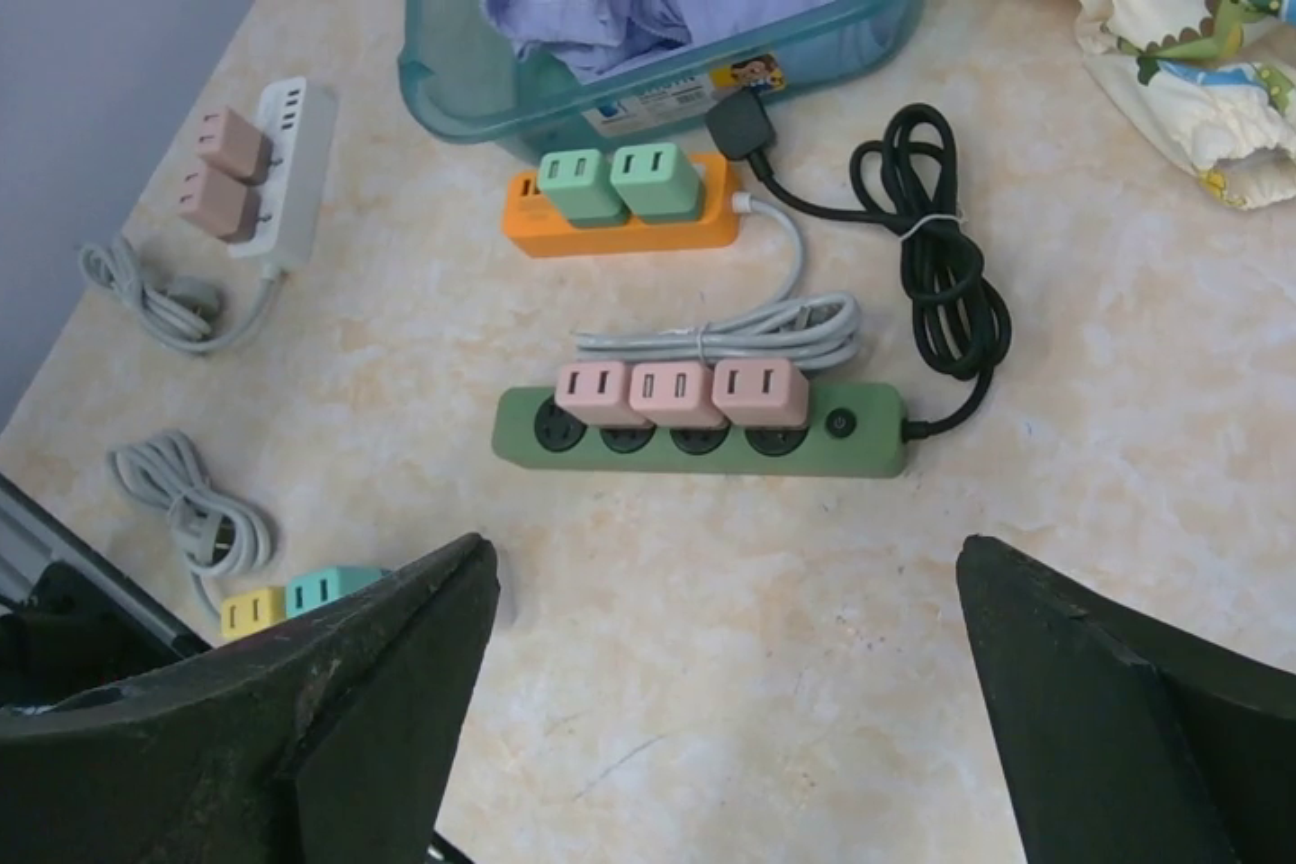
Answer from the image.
Reading the image from its right edge, does the socket at (850, 445) come later than the yellow plug at (251, 611)? No
If the image were spun half a turn in its own plane, would the adjacent teal plug at (654, 175) lie to the right or left of the socket at (850, 445)? Right
Which side edge of the image is the adjacent teal plug at (654, 175) not nearer to than the yellow plug at (251, 611), right or left? Left
Switching sharp focus from the white power strip at (294, 116) to the socket at (850, 445), should the focus distance move farther or nearer? Nearer
From which side should air be blown at the white power strip at (294, 116) to move it toward the photo's middle, right or left? Left
